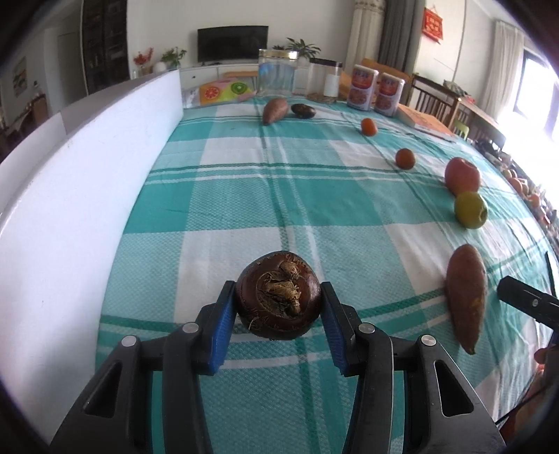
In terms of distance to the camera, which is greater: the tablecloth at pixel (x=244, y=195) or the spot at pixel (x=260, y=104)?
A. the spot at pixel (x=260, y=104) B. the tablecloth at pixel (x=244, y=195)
A
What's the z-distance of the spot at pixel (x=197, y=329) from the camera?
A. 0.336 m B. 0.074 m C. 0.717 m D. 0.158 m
B
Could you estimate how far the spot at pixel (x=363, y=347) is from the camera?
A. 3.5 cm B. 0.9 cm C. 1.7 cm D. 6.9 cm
D
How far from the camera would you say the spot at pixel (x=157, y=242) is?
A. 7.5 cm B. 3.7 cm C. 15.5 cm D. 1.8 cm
C
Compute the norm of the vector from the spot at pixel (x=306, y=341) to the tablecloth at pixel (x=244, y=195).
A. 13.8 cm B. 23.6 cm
A
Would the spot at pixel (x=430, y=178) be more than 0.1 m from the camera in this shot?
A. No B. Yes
B
